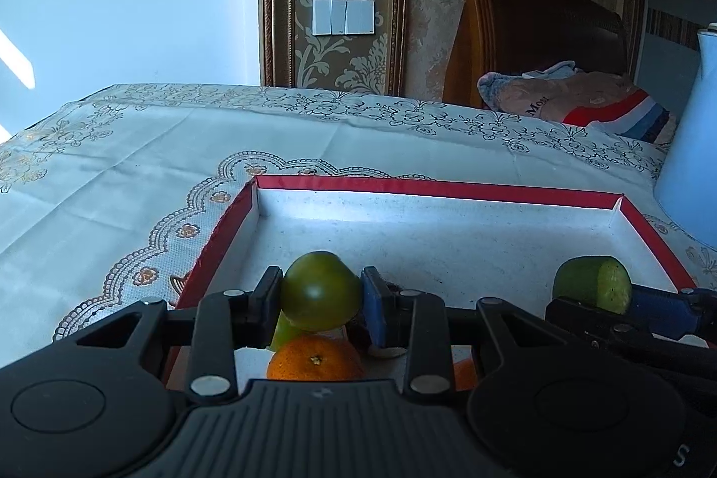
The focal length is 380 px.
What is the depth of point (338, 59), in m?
0.91
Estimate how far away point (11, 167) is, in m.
0.35
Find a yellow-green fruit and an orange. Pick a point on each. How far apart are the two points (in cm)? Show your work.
Yellow-green fruit: pixel (320, 294), depth ≈ 13.4 cm
Orange: pixel (312, 357), depth ≈ 14.1 cm
Gap in the image plane ≈ 3.0 cm
Depth gap = 14.1 - 13.4 = 0.7 cm
Straight-line distance = √(gap in the image plane² + depth gap²) = √(3.0² + 0.7²) = 3.1 cm
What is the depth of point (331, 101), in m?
0.54
